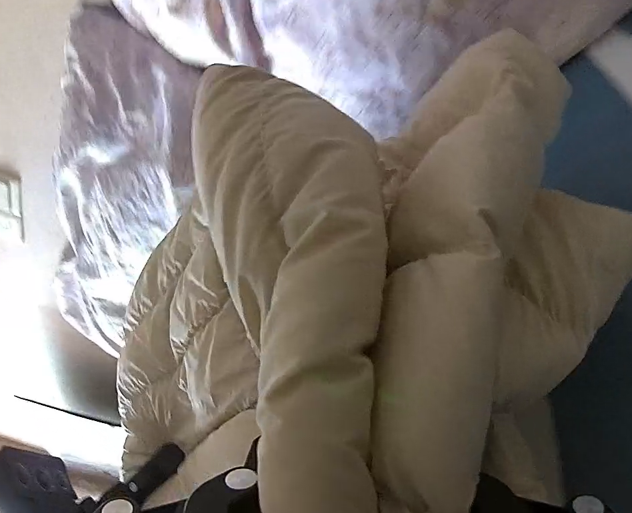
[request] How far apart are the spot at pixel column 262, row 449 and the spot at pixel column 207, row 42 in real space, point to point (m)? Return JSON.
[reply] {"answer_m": 0.296}
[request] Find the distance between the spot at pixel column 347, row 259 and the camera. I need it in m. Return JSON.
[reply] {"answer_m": 0.083}
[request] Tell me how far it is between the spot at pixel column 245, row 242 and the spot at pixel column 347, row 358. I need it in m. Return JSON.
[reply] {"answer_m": 0.040}
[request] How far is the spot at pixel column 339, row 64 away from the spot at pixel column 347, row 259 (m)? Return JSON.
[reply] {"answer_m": 0.229}
